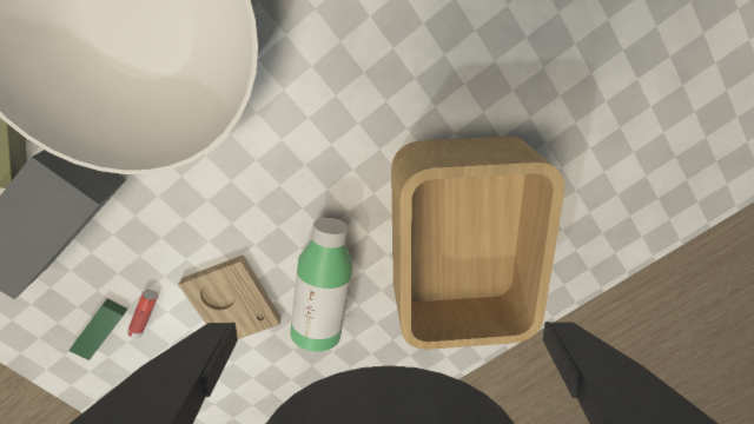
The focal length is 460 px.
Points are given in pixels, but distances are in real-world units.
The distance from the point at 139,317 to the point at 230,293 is 0.09 m.
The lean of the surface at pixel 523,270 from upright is 0 deg.
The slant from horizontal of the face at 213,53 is 34 deg.
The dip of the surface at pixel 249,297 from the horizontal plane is 0 deg.
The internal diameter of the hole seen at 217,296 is 0.03 m.
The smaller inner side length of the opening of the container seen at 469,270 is 0.11 m.
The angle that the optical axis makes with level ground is 64 deg.
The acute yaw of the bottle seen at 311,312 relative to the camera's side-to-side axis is 80 deg.
